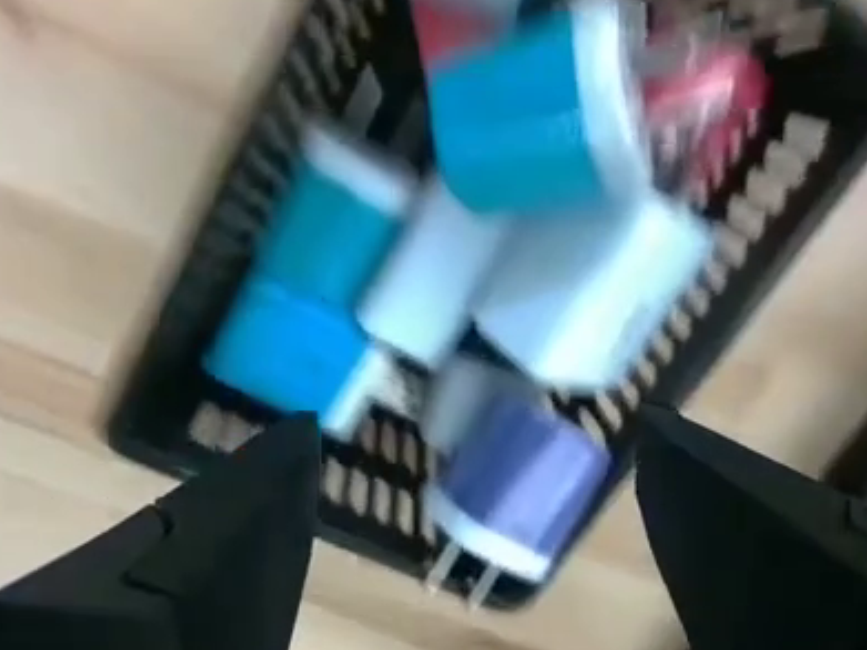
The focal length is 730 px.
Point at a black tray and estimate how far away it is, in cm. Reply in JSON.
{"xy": [843, 74], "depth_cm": 14.4}
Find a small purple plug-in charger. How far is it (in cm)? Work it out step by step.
Pixel: (513, 489)
Edge pixels: (448, 468), (565, 549)
Size in pixels = sqrt((565 - 448)**2 + (549 - 468)**2) = 142 px
Physical size ~ 3.3 cm
Depth = focal length * physical size / size in pixels = 730 * 3.3 / 142 = 17.0 cm
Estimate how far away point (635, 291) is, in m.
0.149
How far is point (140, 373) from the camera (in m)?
0.156
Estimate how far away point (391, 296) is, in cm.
16.4
